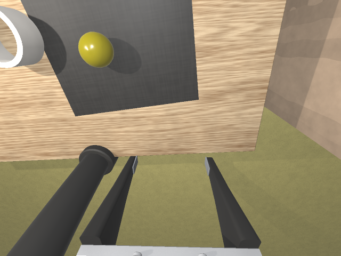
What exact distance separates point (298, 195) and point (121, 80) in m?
1.88

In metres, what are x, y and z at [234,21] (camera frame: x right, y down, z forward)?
(0.112, -0.186, 0.274)

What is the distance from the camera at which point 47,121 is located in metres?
0.38

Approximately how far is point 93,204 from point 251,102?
1826 millimetres

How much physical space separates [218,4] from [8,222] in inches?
111.36

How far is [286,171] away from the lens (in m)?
1.33

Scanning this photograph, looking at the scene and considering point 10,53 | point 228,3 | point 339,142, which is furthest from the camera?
point 339,142

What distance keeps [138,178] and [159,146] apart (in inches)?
44.77

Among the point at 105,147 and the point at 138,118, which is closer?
the point at 138,118

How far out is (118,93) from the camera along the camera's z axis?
341 millimetres

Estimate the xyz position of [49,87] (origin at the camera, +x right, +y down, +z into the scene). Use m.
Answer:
(-0.262, -0.087, 0.340)

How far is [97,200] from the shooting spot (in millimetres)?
1593

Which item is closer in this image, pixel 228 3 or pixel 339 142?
pixel 228 3

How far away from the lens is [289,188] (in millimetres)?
1431

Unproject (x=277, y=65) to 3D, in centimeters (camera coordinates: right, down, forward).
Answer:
(39.6, -23.2, 57.9)

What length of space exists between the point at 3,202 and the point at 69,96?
219.9 centimetres

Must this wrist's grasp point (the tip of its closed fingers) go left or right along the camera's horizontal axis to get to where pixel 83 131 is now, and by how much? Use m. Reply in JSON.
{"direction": "left", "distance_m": 0.216}

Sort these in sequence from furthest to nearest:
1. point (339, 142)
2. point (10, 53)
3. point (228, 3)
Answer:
point (339, 142) > point (10, 53) > point (228, 3)

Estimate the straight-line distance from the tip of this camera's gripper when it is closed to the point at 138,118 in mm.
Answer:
219

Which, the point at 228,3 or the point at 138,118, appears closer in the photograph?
the point at 228,3

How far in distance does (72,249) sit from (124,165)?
5.642ft

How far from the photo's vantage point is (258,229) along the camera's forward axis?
173.3 cm

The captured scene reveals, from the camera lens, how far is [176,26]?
0.917ft

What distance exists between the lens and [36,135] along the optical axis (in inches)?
15.69

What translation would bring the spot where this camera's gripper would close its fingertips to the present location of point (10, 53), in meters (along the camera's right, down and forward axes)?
(-0.317, -0.182, 0.139)

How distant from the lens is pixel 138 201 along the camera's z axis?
5.174ft
